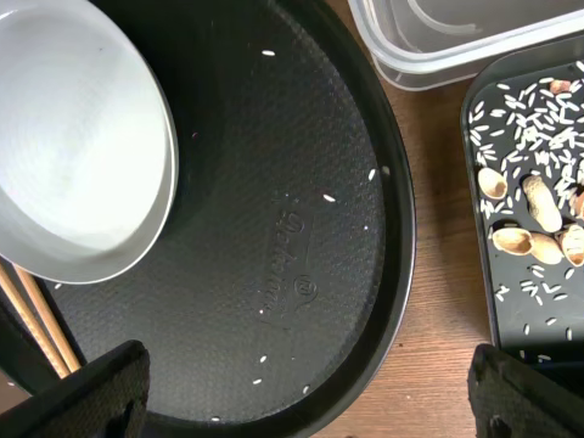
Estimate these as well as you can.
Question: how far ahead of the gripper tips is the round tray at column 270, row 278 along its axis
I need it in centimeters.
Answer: approx. 14.5 centimeters

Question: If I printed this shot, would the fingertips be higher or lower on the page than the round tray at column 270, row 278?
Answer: lower

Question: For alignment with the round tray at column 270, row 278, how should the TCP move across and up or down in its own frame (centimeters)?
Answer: left by 2.4 centimeters, down by 7.1 centimeters

